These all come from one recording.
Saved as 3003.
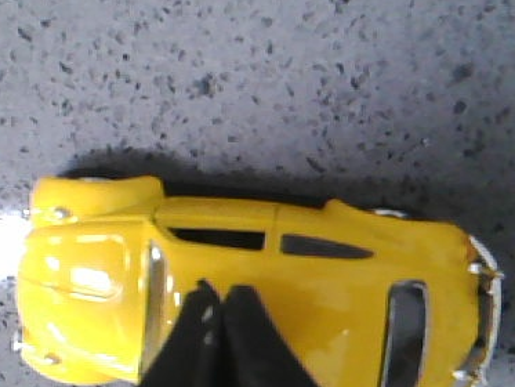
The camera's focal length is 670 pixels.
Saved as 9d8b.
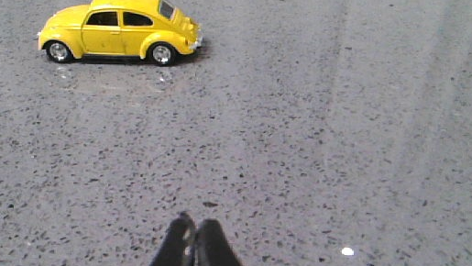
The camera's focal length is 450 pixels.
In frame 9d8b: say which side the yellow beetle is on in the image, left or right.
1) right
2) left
2
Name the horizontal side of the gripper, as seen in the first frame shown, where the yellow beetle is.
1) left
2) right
2
